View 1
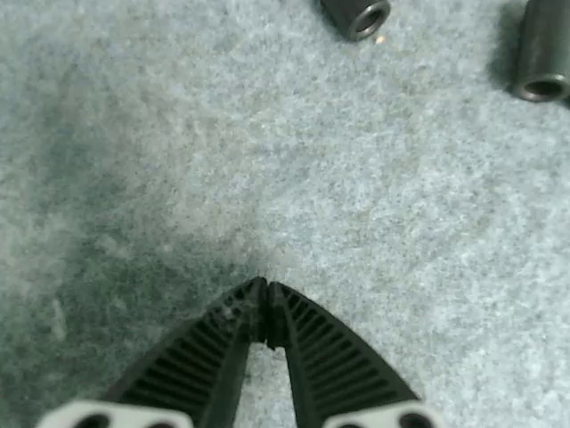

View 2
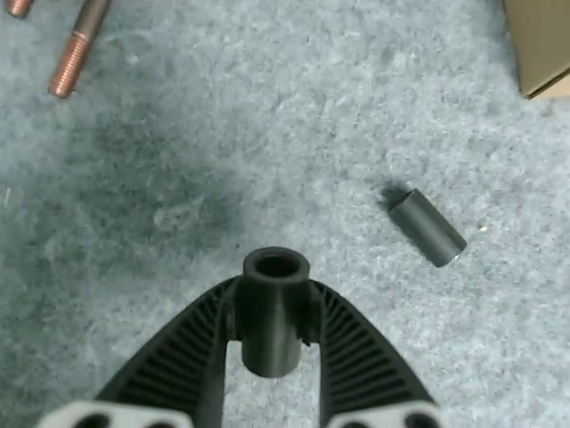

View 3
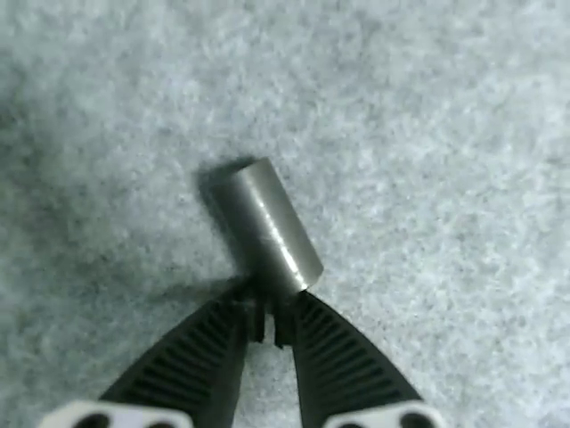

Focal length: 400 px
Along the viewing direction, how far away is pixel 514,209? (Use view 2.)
Looking through the camera, pixel 514,209 is about 19.4 cm away.
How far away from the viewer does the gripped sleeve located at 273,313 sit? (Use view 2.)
Looking through the camera, the gripped sleeve located at 273,313 is about 11.0 cm away.
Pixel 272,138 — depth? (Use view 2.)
From where the picture was taken, pixel 272,138 is about 19.2 cm away.
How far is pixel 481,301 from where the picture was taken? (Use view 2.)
Looking through the camera, pixel 481,301 is about 18.7 cm away.
